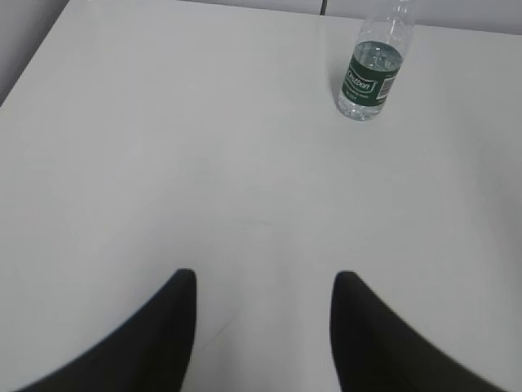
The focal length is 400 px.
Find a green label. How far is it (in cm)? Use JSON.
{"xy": [367, 86], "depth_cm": 45.4}
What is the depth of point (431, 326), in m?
0.34
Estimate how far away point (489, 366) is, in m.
0.32
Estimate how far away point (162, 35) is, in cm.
58.8
